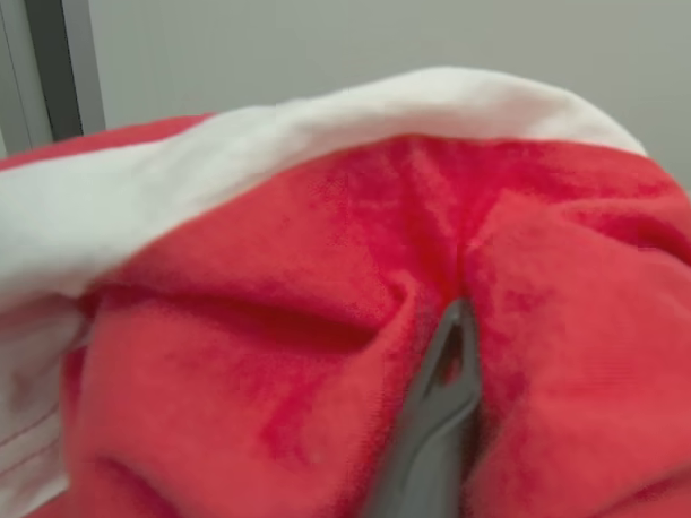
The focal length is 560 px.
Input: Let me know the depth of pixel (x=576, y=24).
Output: 65.5 cm
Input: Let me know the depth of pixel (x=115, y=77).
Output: 53.4 cm
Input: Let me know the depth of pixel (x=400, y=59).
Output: 60.6 cm
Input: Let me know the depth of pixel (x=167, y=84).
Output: 55.0 cm
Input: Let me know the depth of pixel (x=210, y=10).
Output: 52.9 cm
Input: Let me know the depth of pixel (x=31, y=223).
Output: 9.4 cm
